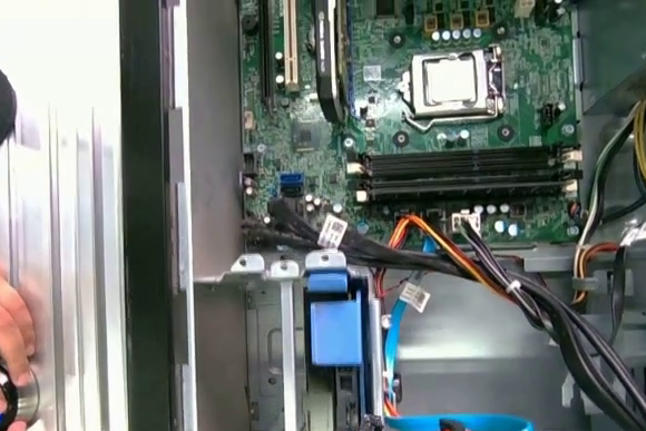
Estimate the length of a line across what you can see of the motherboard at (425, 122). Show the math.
True span ≈ 24.6 cm
Edges: (243, 122), (578, 122)
Span in the image = 578 − 243 = 335 px
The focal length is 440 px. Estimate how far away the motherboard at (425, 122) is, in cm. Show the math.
Depth = focal length × true span / span in the image = 440 × 24.6 / 335 = 32.3 cm
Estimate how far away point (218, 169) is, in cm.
29.4
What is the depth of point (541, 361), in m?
0.331
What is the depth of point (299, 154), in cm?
33.4
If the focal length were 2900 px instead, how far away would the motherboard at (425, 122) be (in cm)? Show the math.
Depth = focal length × true span / span in the image = 2900 × 24.6 / 335 = 213.0 cm
